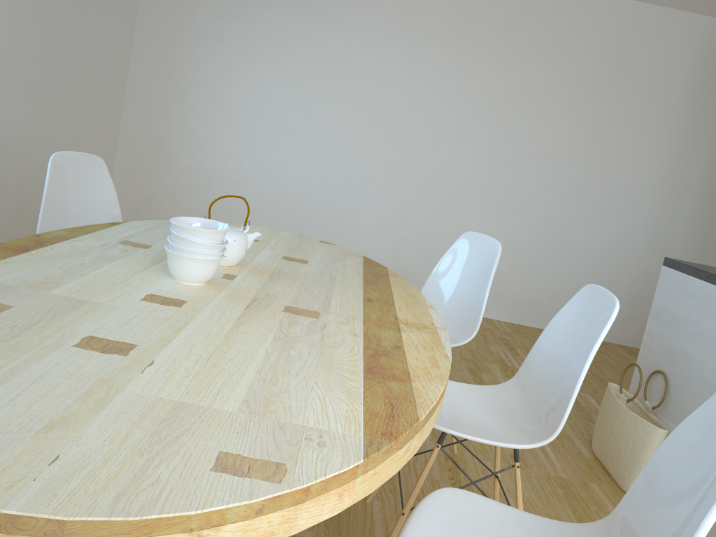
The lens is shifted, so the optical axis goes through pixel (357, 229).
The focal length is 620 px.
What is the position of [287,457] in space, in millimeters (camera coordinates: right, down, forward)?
(-95, 305, 828)

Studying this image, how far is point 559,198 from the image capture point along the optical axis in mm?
5017

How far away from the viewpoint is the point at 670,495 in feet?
3.59

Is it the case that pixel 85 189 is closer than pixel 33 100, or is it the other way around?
pixel 85 189

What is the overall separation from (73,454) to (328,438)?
0.34m

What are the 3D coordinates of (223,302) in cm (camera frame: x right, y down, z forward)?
(-32, 17, 148)

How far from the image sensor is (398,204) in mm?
5032

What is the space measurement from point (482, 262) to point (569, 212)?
8.86ft

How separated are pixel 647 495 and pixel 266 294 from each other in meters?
0.97

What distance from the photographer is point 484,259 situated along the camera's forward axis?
262 cm

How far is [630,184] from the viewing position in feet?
16.4

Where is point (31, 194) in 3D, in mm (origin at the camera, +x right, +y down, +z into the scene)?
(-2010, -214, 3813)

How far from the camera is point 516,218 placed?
5040mm

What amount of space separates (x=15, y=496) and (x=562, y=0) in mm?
5052

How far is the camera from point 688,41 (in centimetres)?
485

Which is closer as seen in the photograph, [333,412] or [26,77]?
[333,412]

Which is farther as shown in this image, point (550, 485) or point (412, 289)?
point (550, 485)

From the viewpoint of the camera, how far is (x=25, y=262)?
1478mm

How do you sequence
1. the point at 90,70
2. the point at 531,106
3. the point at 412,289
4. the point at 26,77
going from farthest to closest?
the point at 531,106, the point at 90,70, the point at 26,77, the point at 412,289

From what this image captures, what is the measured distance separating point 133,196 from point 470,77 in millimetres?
2878

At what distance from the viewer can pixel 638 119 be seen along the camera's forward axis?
4933 mm

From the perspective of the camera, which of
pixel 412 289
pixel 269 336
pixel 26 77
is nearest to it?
pixel 269 336

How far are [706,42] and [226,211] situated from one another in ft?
13.2
